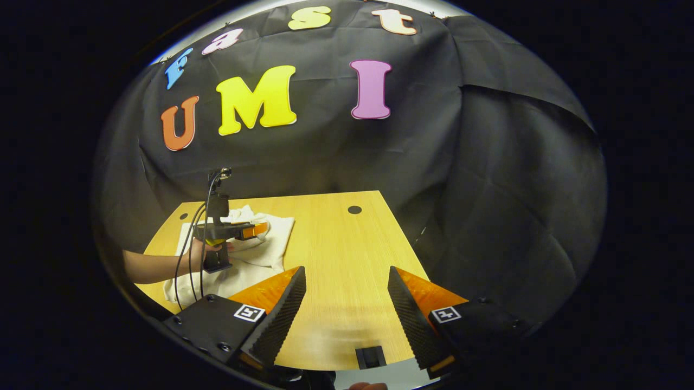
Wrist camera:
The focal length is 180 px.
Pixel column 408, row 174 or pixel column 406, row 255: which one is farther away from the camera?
pixel column 408, row 174
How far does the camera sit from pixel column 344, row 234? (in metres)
0.559
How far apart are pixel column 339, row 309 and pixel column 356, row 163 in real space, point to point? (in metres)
0.615
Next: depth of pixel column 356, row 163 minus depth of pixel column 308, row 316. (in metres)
0.431
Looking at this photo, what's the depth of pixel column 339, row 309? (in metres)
0.320
